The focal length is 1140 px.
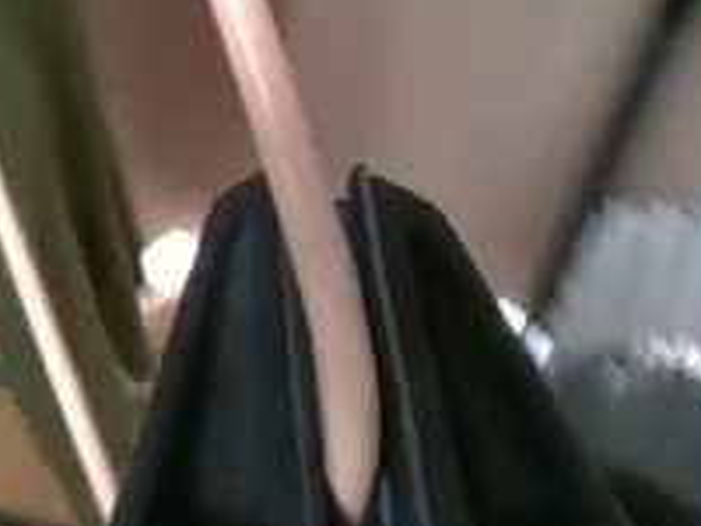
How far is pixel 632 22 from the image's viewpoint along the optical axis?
0.927 metres

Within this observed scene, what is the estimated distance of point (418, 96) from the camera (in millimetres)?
1030

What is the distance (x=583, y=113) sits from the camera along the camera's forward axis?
1018 mm

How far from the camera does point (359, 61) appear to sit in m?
1.002

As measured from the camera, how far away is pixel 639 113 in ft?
3.312

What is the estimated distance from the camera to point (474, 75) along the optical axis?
1.000 meters

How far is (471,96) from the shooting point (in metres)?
1.021
